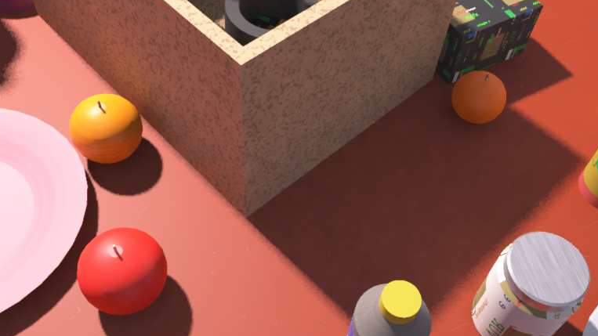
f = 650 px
Quick check: how far is the box near (x=487, y=26) from the jar near (x=530, y=292)?

34.7 centimeters

Is the camera more than 50 centimeters away from the box near (x=487, y=26)?

yes

Determine the distance from point (x=562, y=79) to the bottle near (x=388, y=326).

47.2 centimeters

nearer the camera? the jar near (x=530, y=292) or point (x=1, y=139)

the jar near (x=530, y=292)

the depth at point (x=126, y=106)?

66.9 centimeters

What depth does the camera see point (x=313, y=149) at?

67.8 centimeters

Could you tell me how far apart point (x=62, y=32) and point (x=168, y=65) really are?

26.4 centimeters

